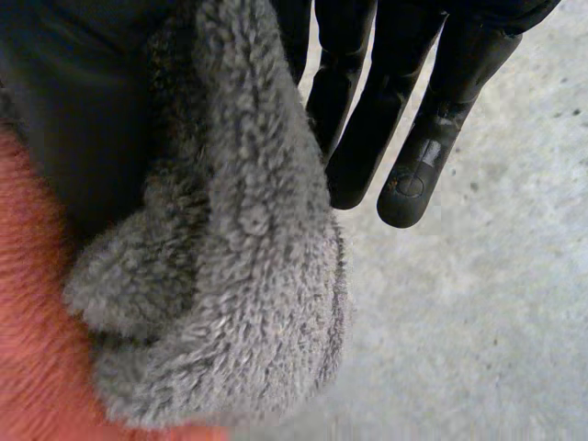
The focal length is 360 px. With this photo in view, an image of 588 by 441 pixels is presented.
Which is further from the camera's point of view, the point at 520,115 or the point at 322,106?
the point at 520,115

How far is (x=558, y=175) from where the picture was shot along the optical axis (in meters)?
0.455

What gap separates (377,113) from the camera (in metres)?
0.130

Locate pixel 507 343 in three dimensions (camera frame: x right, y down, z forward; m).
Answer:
(0.308, 0.179, 0.509)

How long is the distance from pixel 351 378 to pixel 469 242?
0.918ft

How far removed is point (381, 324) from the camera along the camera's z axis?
54.6cm

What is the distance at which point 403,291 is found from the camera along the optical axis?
0.529m

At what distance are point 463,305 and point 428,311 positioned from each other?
0.049 metres

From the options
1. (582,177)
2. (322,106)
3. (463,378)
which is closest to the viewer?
(322,106)

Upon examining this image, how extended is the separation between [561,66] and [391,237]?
291 mm

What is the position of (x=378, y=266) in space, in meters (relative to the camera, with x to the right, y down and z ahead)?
(0.128, 0.072, 0.531)

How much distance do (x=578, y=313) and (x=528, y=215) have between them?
151 millimetres

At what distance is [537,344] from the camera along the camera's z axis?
50.0 centimetres

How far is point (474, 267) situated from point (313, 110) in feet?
1.469

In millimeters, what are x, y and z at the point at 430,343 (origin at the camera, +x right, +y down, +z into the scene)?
(207, 187, 535)

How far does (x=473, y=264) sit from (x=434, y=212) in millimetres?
91

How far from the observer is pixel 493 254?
49.1 cm

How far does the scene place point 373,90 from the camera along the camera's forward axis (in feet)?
0.426

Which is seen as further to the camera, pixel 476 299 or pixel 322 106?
pixel 476 299

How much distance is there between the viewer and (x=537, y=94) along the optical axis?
443mm

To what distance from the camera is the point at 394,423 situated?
1.882 feet

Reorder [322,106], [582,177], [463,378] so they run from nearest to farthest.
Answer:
[322,106] < [582,177] < [463,378]
